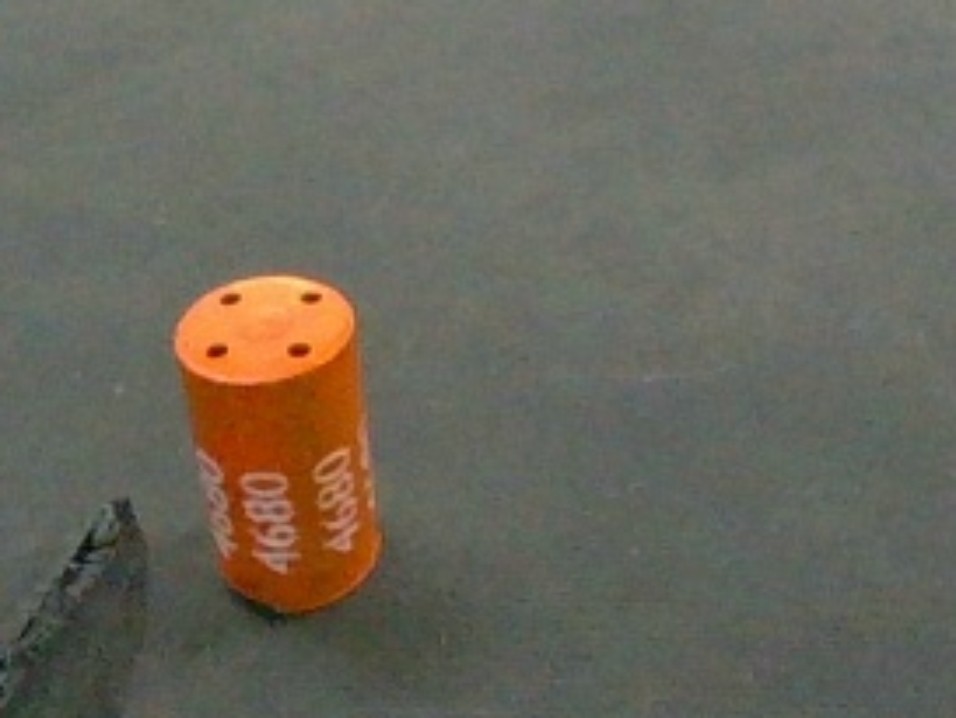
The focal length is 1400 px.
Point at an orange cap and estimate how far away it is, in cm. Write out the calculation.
Position in the image: (285, 439)
Endpoints: (253, 277), (319, 606)
Size in the image = √((319 - 253)² + (606 - 277)²) = 336 px
True size ≈ 8.9 cm
Depth = focal length · true size / size in the image = 1400 · 8.9 / 336 = 37.1 cm
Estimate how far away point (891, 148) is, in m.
0.613
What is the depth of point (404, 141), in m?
0.614
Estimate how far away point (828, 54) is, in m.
0.705
